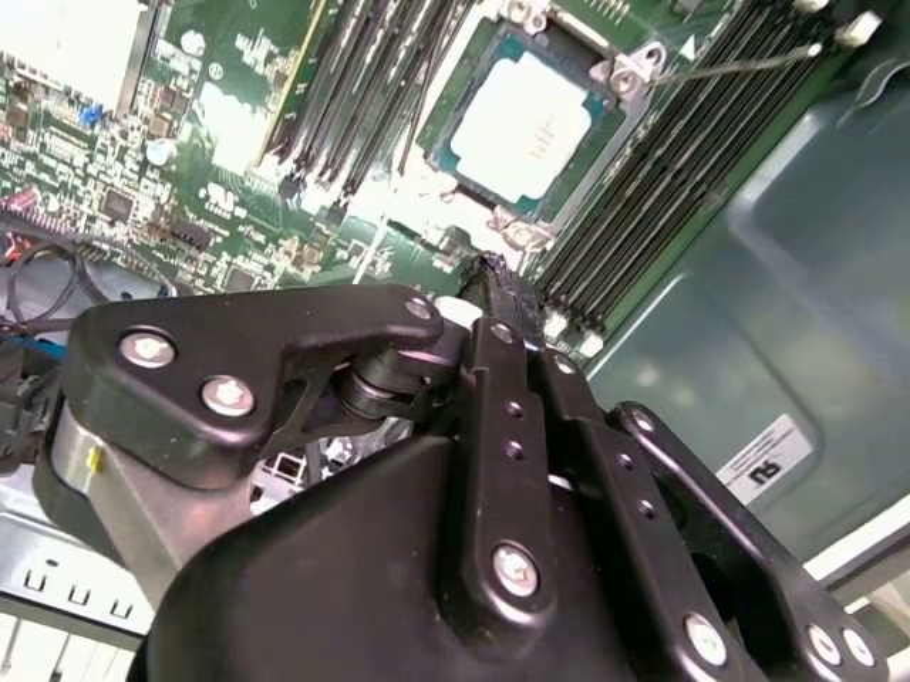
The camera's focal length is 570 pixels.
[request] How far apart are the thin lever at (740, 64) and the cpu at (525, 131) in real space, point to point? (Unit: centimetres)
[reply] 8.4 cm
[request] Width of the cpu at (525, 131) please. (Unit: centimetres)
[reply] 4.3 cm
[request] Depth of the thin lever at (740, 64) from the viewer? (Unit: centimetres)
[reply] 20.9 cm
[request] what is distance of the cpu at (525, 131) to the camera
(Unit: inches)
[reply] 8.5 in
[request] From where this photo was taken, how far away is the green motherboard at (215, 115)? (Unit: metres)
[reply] 0.224 m
